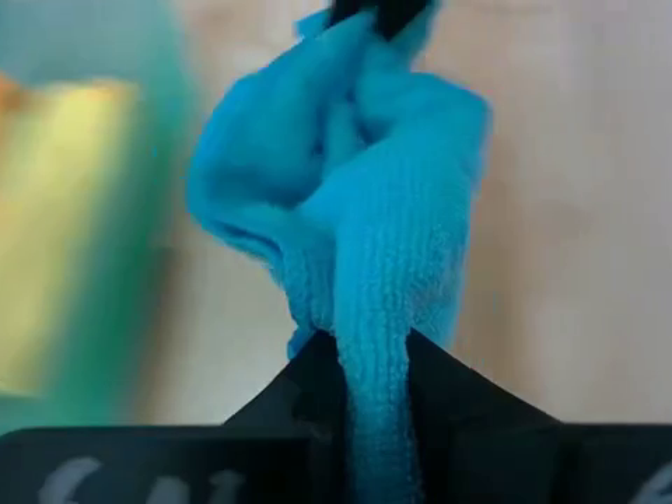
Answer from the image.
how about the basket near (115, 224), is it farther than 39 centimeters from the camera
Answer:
No
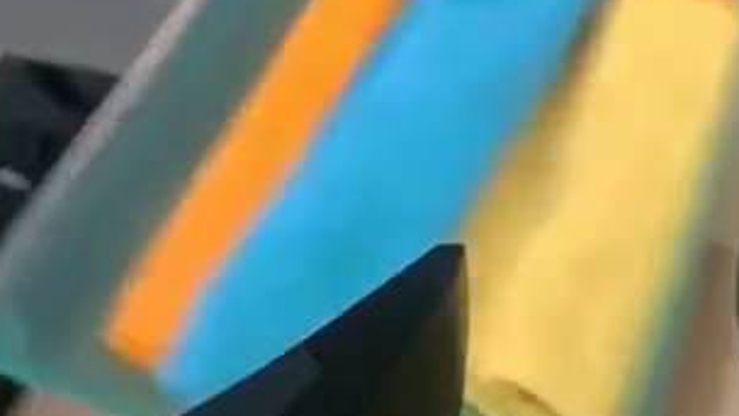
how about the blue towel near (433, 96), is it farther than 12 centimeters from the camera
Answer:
Yes
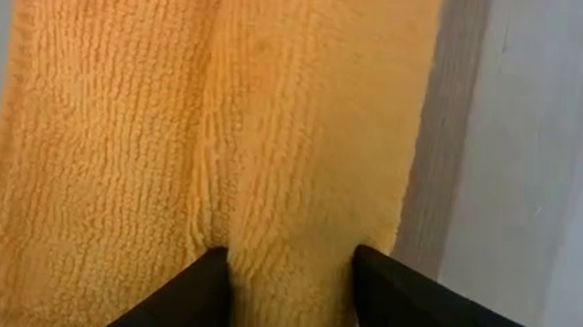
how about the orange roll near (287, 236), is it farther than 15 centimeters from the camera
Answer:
No
